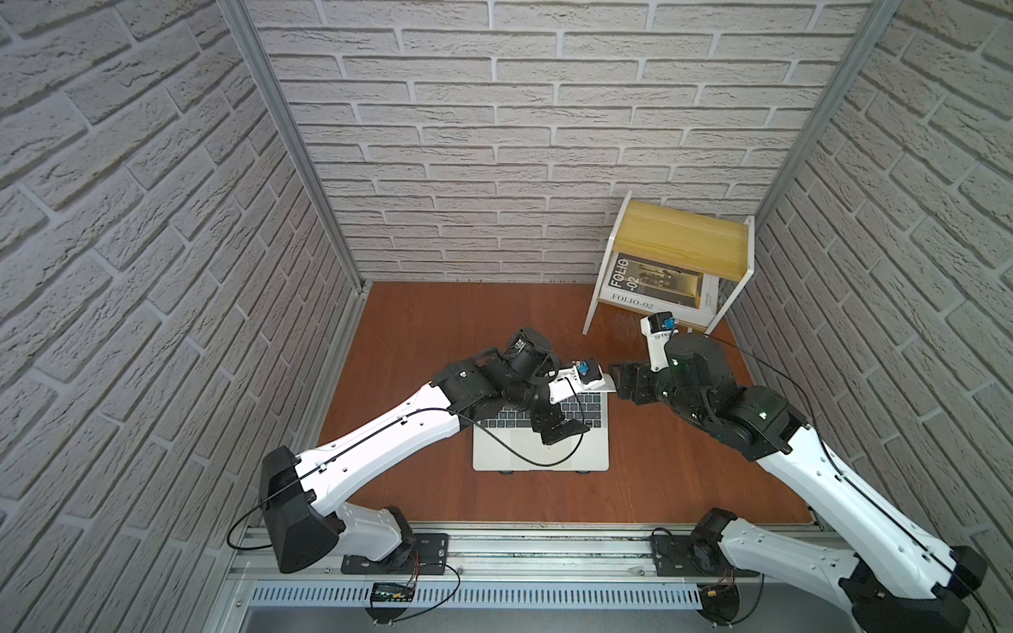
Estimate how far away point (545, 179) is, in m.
0.99
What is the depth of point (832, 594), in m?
0.48
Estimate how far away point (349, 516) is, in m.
0.52
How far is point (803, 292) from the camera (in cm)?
90.9
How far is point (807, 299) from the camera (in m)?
0.89
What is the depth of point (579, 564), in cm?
75.0
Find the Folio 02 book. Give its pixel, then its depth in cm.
(636, 280), 96.2 cm
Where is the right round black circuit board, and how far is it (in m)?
(719, 602), 0.722 m
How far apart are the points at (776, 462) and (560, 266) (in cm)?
85.9
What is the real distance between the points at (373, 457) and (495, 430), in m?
0.45
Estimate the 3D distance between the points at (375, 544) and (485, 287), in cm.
78.6
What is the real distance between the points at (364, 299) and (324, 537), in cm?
87.9
